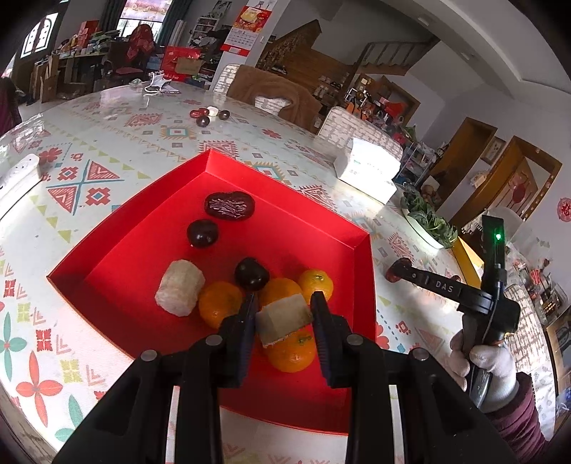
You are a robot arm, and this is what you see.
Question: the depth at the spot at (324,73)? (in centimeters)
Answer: 309.3

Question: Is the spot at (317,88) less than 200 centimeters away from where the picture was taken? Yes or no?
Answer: No

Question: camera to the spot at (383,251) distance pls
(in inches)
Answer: 13.1

